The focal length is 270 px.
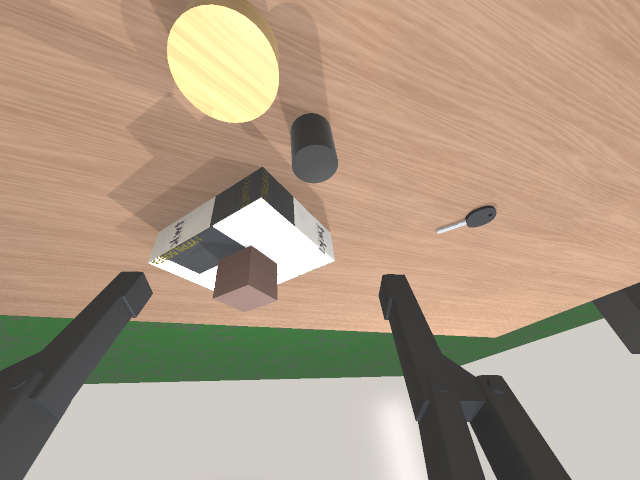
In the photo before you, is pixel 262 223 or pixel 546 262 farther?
pixel 546 262

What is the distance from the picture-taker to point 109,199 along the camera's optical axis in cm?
20.5

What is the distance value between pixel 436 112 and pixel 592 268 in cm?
40.2

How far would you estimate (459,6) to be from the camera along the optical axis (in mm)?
131

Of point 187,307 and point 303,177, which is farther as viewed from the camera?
point 187,307

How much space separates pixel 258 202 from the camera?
17.6cm

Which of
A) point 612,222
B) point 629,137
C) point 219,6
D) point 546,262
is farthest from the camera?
point 546,262

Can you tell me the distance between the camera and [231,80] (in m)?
0.127

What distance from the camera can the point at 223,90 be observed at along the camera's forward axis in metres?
0.130

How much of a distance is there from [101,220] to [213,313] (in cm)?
20.7

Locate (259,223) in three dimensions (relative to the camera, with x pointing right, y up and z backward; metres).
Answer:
(-0.043, 0.012, -0.193)

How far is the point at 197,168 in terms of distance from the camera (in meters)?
0.191

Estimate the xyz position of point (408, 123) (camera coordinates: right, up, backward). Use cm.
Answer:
(5.9, 7.7, -17.8)

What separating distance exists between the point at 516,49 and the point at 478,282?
0.316 metres

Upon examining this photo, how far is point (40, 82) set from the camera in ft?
0.459

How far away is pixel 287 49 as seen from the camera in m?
0.139

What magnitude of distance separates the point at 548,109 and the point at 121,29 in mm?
252
